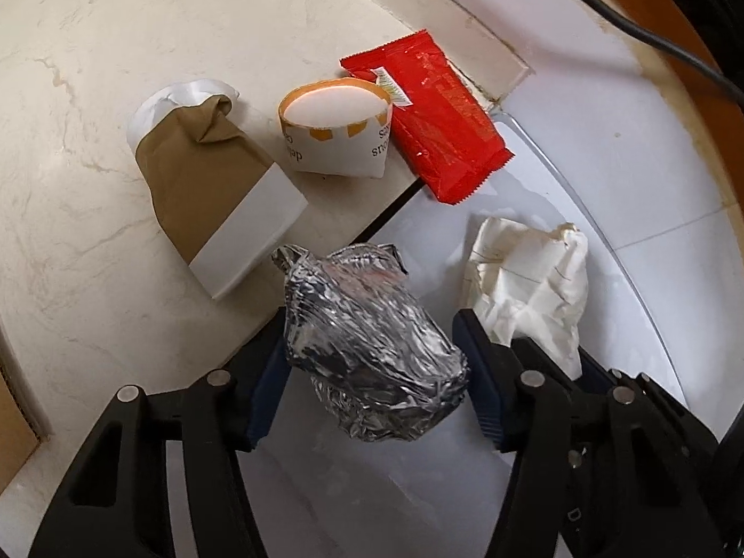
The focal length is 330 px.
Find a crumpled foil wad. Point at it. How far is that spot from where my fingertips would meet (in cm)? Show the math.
Where the fingertips would meet: pixel (377, 317), depth ≈ 13.1 cm
Crumpled foil wad: pixel (370, 344), depth ≈ 9.2 cm
Forward = object depth - fingertip depth = 9.2 - 13.1 = -3.9 cm
Right of the fingertips ≈ -0.2 cm
Down from the fingertips ≈ -0.2 cm
Straight-line distance = √(forward² + right² + down²) = √((-3.9)² + (-0.2)² + (-0.2)²) = 3.9 cm
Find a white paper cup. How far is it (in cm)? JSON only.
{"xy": [333, 131], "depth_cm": 11.8}
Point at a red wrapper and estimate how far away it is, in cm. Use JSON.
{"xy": [434, 126], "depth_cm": 16.4}
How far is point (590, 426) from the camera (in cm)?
6.0
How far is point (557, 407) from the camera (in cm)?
6.2
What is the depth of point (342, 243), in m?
0.150
